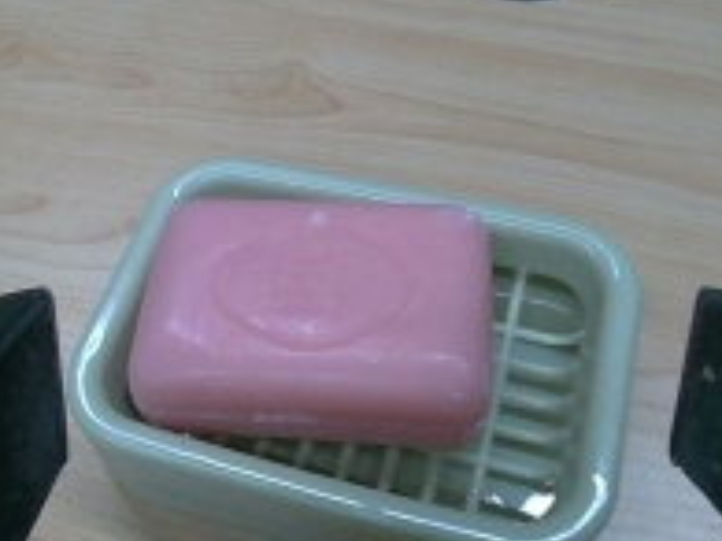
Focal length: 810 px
Input: between point [464, 105] and point [594, 264] which is further from camera
Output: Point [464, 105].
Input: How far away from the viewer does point [101, 72] sit?
Output: Roughly 0.281 m.
Input: So how far is point [594, 264] from point [412, 164]?
Output: Roughly 0.078 m.
Input: What's the distance to point [338, 150] from the camera position?
Output: Roughly 0.257 m.
